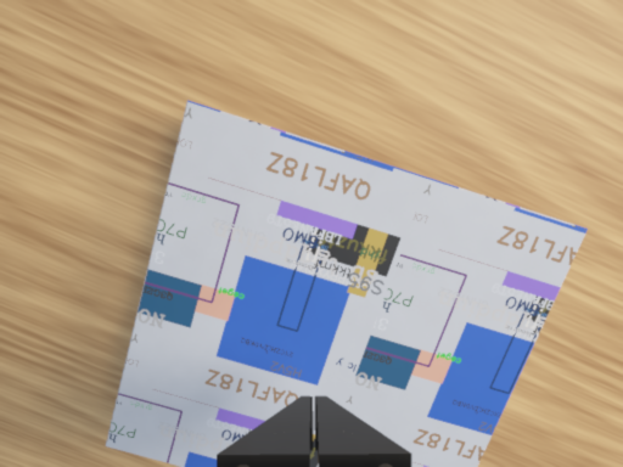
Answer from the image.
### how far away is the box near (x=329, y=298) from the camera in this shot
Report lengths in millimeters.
The camera is 205 millimeters from the box near (x=329, y=298).

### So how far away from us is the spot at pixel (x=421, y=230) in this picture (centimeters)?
Roughly 19.7 centimeters from the viewpoint.

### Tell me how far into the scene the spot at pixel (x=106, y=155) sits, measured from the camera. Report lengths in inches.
Estimated at 9.1 inches.

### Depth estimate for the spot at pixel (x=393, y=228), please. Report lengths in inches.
Roughly 7.8 inches from the viewpoint.

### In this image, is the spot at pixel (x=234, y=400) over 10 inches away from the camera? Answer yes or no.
no

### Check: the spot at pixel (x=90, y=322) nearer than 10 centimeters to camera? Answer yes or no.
no

